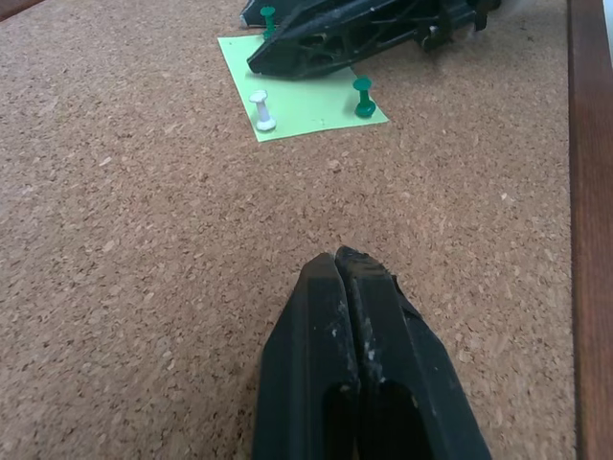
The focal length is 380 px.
Question: Which is further into the scene, the spot at x=578, y=57 or the spot at x=17, y=436?
Answer: spot at x=578, y=57

Question: State how much farther from the camera the spot at x=97, y=117 is than the spot at x=140, y=224. Measure in cm. Leave out the unit.
Answer: 3

Question: Give me the range from the camera to the spot at x=200, y=129. Measure in cm. Leave out the unit.
Answer: 14

